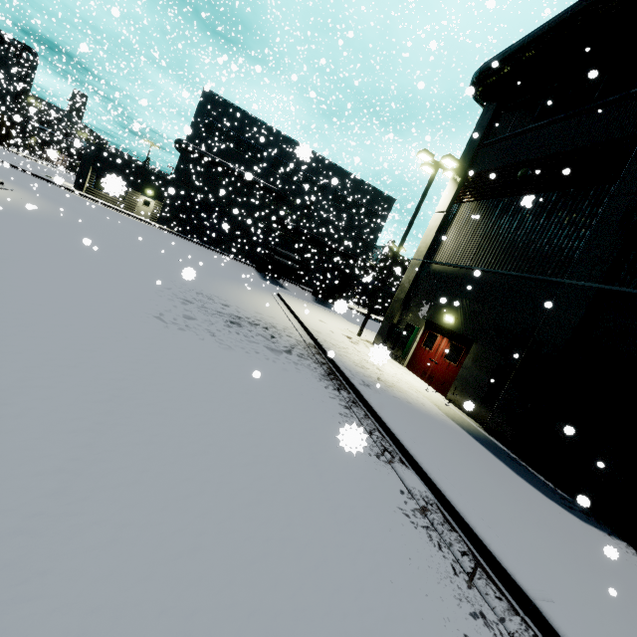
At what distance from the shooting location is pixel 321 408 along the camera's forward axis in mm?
6738

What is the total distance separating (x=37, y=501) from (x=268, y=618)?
2059 mm

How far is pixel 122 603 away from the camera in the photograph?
2166 mm

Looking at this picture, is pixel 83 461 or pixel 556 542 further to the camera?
pixel 556 542

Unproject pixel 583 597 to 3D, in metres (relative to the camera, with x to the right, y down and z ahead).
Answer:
(3.26, 3.44, 3.92)

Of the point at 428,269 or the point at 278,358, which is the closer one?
the point at 278,358

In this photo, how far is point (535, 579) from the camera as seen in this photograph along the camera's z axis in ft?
12.6

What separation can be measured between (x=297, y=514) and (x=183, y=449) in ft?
5.03

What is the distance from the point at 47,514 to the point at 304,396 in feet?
15.8

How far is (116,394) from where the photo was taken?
4.29 metres

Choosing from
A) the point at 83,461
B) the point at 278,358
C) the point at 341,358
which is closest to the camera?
the point at 83,461

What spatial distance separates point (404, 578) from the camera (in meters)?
3.37

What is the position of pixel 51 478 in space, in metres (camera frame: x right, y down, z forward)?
(-2.34, 1.40, 2.79)

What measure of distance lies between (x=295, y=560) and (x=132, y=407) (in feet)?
8.94

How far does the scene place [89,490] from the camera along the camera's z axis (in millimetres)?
2834

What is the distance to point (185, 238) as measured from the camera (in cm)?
3397

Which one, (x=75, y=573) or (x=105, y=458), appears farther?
(x=105, y=458)

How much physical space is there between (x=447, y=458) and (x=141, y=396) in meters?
5.62

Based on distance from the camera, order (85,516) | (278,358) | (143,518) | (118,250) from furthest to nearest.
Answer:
(118,250) > (278,358) > (143,518) > (85,516)

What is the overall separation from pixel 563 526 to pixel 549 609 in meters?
2.93

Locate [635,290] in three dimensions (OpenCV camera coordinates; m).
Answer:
(7.36, -0.66, 7.39)

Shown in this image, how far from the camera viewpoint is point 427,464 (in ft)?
18.3

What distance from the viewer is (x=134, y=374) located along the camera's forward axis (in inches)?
193
